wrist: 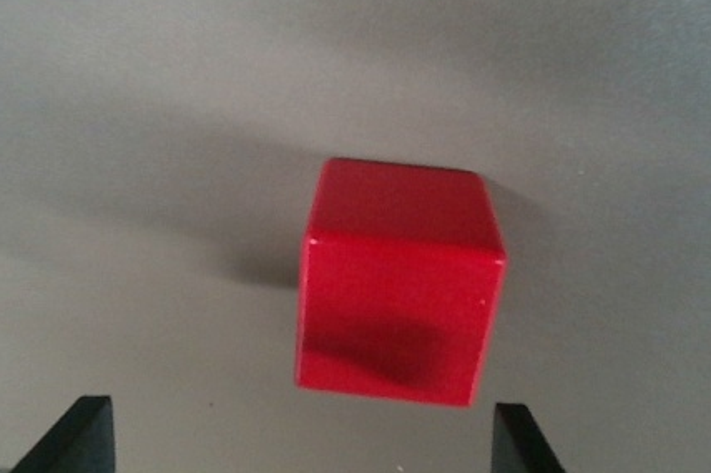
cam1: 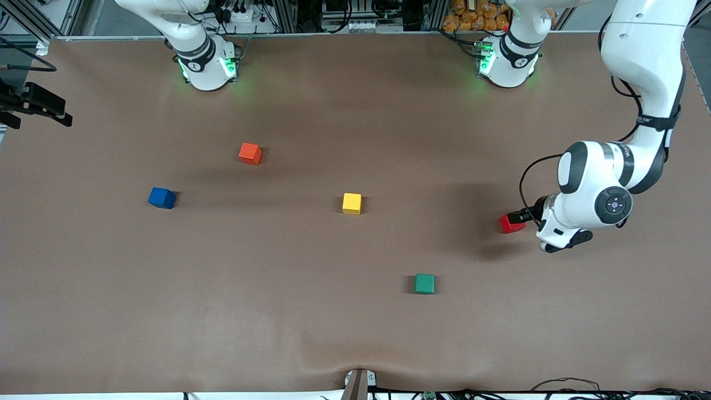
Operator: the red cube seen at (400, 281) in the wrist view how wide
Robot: Approximately 5.1 centimeters.
